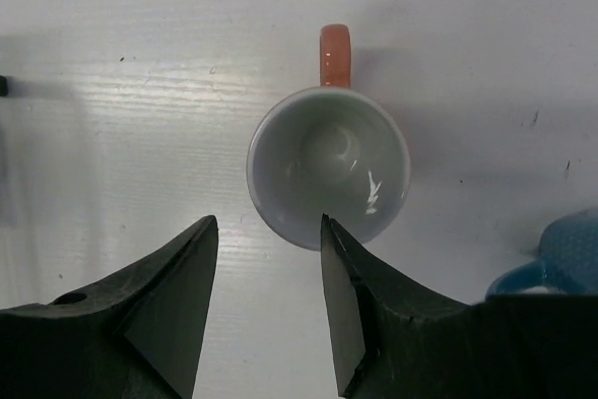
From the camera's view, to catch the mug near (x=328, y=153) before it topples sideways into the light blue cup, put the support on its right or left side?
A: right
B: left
A
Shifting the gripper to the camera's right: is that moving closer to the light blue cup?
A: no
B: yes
B
